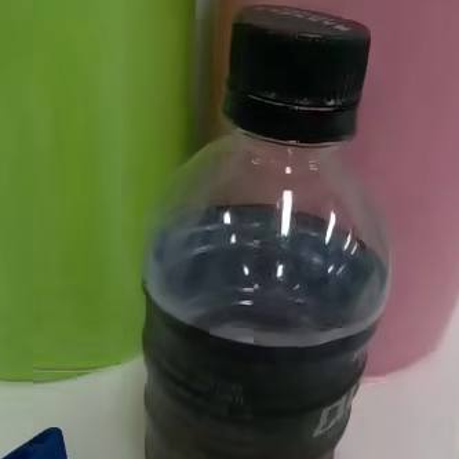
Prompt: From the bottle at x=265, y=288, how far is the black ribbed cap at x=279, y=70?
a) 4.8 centimetres
b) 10.2 centimetres
Response: a)

Prompt: Jaw opening for the black ribbed cap at x=279, y=70?
a) 5.8 centimetres
b) 3.0 centimetres
Response: b)

